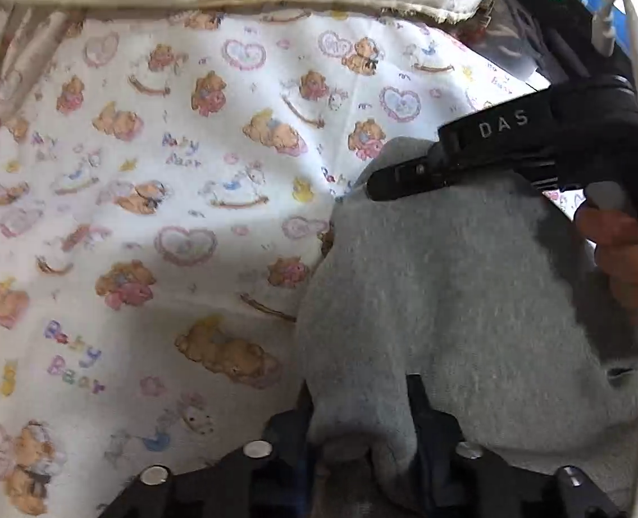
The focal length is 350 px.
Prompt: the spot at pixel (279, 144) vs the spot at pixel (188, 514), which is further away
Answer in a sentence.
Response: The spot at pixel (279, 144), it's more distant.

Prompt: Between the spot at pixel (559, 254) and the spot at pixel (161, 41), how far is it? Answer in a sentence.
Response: My estimate is 29.8 centimeters.

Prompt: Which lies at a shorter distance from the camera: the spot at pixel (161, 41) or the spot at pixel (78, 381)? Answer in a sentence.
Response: The spot at pixel (78, 381) is nearer the lens.

